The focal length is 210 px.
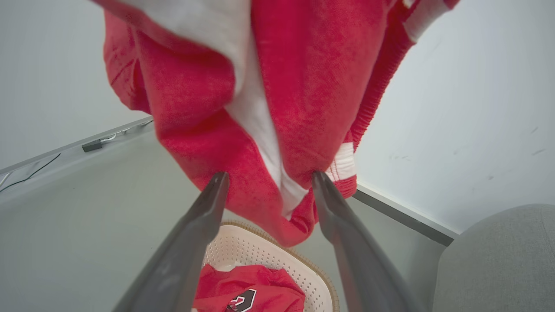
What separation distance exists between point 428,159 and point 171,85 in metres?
0.61

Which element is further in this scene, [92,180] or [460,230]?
[92,180]

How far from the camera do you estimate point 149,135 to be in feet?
2.87

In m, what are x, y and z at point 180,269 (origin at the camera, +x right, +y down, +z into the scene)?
(-0.030, 0.030, 0.063)

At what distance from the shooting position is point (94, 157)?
0.75m

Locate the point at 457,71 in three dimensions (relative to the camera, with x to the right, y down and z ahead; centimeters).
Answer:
(36.8, -21.0, 40.8)

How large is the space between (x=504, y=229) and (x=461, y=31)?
0.37 m

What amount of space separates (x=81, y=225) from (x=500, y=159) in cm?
107.0

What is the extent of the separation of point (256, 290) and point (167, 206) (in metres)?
0.40

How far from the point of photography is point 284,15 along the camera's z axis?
0.08m

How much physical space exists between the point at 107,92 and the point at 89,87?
0.162ft

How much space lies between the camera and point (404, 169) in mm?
571

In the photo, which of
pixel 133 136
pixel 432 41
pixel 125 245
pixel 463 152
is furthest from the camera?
pixel 133 136

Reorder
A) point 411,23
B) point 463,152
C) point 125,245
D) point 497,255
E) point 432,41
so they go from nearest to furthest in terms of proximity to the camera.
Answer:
point 411,23
point 497,255
point 432,41
point 463,152
point 125,245

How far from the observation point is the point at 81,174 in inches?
27.05

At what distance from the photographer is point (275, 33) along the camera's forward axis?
8.1cm

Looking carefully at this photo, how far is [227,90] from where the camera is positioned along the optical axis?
86 millimetres

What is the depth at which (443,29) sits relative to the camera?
1.281ft

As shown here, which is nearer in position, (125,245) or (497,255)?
(497,255)

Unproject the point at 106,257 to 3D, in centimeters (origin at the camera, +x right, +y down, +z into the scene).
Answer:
(-44.0, 21.6, 50.8)

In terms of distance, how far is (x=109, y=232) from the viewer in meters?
0.56

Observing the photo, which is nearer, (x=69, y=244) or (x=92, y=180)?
(x=69, y=244)

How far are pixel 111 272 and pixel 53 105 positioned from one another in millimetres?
538
